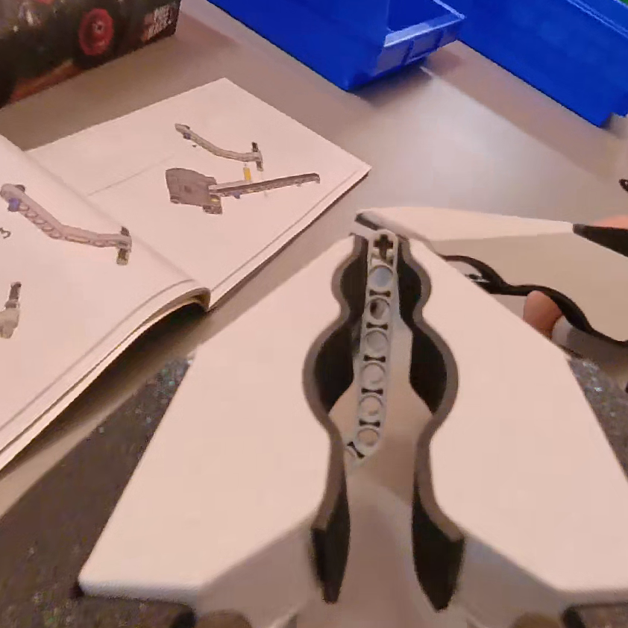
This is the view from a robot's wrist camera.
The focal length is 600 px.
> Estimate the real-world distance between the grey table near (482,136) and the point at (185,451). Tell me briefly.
It comes to 531 mm.
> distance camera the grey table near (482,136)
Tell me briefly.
It's 547 mm away.
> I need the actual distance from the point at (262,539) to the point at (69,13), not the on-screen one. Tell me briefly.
That's roughly 363 mm.
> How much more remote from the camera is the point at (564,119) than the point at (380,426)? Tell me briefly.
Around 530 mm deeper.
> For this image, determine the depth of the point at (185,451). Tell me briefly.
I'd say 83 mm.
